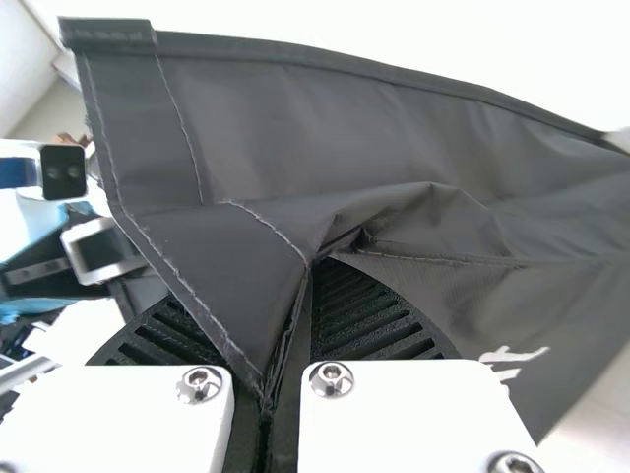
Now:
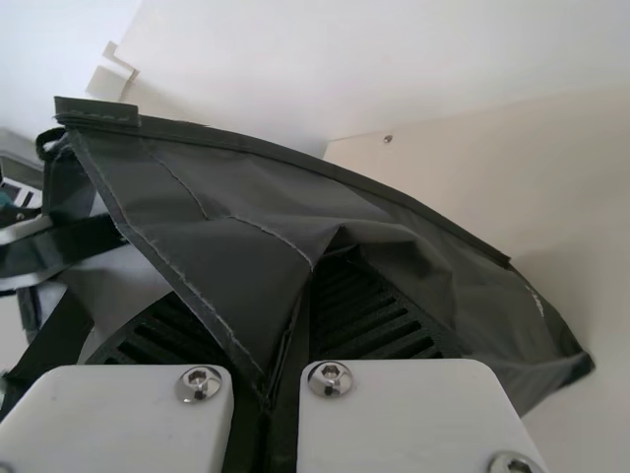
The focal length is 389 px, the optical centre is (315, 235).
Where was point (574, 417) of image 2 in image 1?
out of view
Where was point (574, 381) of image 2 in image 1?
out of view
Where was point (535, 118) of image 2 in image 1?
out of view
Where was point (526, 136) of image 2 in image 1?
out of view
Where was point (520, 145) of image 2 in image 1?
out of view
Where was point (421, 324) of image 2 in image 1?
on the gripper
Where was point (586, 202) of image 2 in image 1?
out of view
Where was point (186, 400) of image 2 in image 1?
on the gripper
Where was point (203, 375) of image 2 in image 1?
on the gripper
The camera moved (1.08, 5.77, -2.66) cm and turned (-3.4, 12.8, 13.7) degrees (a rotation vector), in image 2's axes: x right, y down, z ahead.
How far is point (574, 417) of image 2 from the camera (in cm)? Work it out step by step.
In image 1: out of view, so can't triangulate
Depth ≈ 32.4 cm
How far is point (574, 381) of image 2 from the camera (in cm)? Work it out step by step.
In image 1: out of view, so can't triangulate
Depth ≈ 33.2 cm
